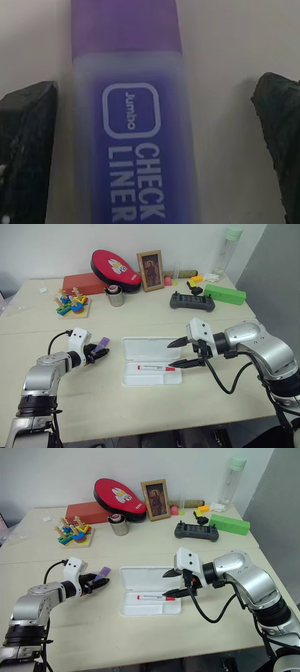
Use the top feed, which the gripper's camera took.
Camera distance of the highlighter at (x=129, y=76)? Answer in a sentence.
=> From the viewpoint of this photo, the highlighter at (x=129, y=76) is 95 millimeters away.
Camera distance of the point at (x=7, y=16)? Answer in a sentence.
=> From the viewpoint of this photo, the point at (x=7, y=16) is 112 millimeters away.
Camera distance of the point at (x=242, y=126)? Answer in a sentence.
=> From the viewpoint of this photo, the point at (x=242, y=126) is 107 millimeters away.
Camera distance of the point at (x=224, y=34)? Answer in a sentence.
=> From the viewpoint of this photo, the point at (x=224, y=34) is 116 millimeters away.
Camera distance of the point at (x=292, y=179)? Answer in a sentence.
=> From the viewpoint of this photo, the point at (x=292, y=179) is 89 millimeters away.
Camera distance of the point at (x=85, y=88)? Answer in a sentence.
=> From the viewpoint of this photo, the point at (x=85, y=88) is 93 millimeters away.
